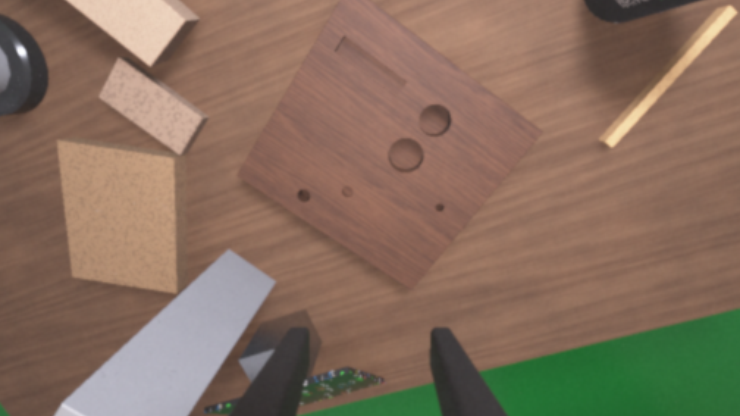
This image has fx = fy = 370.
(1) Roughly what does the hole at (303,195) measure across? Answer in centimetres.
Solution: 1.2cm.
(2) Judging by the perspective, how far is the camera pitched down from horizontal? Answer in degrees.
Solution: 71 deg.
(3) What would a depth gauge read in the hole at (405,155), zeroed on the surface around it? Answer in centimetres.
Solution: 1.7cm.
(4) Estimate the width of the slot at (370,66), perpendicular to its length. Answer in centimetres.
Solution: 1.5cm.
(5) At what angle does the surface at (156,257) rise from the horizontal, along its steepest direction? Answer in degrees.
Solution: 0 deg.
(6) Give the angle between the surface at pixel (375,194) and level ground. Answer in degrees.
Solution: 0 deg.
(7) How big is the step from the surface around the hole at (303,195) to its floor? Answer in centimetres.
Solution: 1.7cm.
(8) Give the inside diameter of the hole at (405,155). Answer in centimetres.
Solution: 3.1cm.
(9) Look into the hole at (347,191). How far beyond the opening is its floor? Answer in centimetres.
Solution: 0.6cm.
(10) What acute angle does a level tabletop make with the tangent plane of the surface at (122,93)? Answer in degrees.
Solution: 0 deg.
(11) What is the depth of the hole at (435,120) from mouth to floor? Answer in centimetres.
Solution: 2.0cm.
